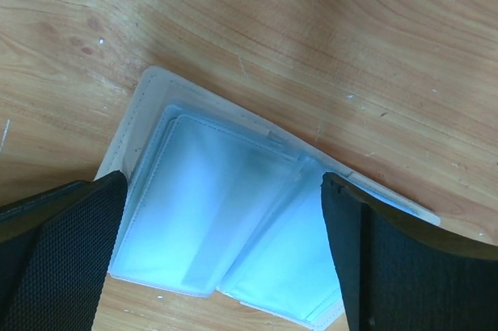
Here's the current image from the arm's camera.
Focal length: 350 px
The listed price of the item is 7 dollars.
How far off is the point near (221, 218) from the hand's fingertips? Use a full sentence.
The straight-line distance between the gripper tips and the point near (221, 218) is 3.1 centimetres.
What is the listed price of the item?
7 dollars.
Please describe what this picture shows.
A translucent, pale blue plastic item with two panels lies on a wooden surface between two dark, textured gripper fingers.
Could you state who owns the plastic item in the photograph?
The photo cannot show that.
